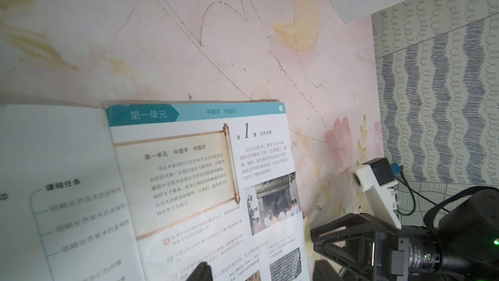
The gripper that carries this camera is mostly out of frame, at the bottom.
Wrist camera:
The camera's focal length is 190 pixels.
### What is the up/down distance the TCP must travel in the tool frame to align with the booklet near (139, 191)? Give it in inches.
Up: 0.2 inches

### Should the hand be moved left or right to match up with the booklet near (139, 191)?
Left

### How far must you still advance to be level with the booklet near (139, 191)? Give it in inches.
2.3 inches

